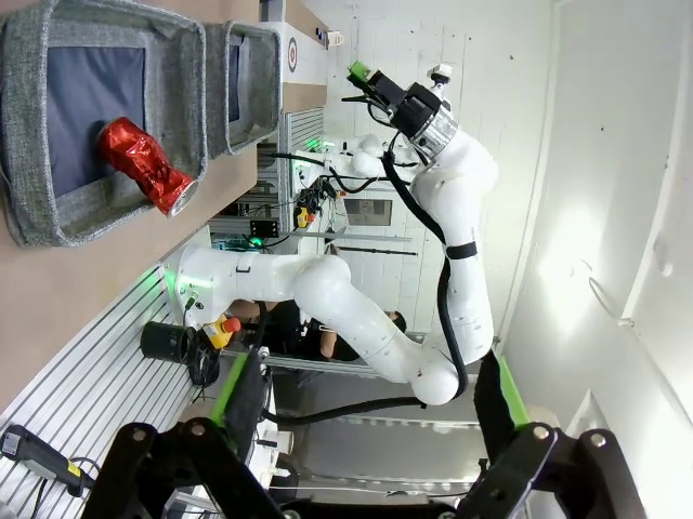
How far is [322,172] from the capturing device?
223.7cm

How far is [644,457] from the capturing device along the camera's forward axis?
1.608 metres

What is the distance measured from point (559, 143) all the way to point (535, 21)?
121.9 cm

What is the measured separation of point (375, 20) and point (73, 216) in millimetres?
3625

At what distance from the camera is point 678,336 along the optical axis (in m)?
1.518

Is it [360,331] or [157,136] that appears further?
[360,331]

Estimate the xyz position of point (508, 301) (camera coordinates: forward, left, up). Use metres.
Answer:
(4.142, -1.755, -0.415)

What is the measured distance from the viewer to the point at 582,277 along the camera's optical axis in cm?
264.2

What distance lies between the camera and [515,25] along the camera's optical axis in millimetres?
2970

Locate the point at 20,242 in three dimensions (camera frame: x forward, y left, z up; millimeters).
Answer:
(273, 309, 20)

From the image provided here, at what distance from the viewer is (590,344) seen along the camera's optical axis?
2.459 meters

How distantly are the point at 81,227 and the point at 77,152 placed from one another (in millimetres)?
84

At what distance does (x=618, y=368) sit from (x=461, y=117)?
2.580 m

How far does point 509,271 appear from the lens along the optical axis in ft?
13.136

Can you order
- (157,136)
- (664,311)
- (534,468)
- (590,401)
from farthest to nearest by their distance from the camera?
(590,401), (664,311), (157,136), (534,468)

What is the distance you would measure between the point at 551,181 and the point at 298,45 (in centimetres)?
263.0

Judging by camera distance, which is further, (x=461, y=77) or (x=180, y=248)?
(x=461, y=77)

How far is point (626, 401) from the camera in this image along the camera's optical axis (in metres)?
1.919

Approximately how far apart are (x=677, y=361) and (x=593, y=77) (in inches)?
85.71

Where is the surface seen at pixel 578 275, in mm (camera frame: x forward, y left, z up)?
(2690, -1759, -87)

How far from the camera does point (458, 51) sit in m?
3.185

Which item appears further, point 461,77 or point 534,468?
point 461,77

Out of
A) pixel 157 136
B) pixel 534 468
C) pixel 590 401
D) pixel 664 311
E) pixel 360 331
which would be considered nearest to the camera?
pixel 534 468
